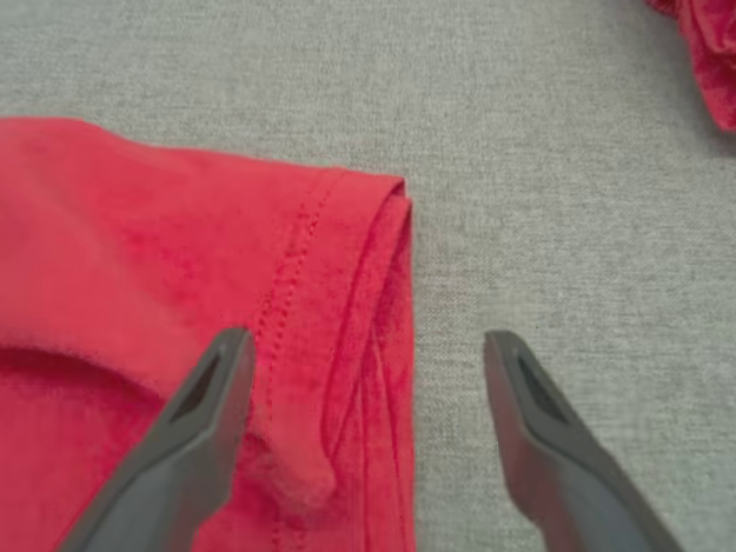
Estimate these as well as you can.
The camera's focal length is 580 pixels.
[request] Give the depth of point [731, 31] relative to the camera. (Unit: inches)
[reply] 6.7 in.
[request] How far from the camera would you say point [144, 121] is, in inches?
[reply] 7.2 in.
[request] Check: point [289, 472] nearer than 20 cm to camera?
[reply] Yes.
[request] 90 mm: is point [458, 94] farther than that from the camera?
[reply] Yes.
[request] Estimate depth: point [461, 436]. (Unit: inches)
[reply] 5.0 in.
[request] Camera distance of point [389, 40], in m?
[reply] 0.211 m.
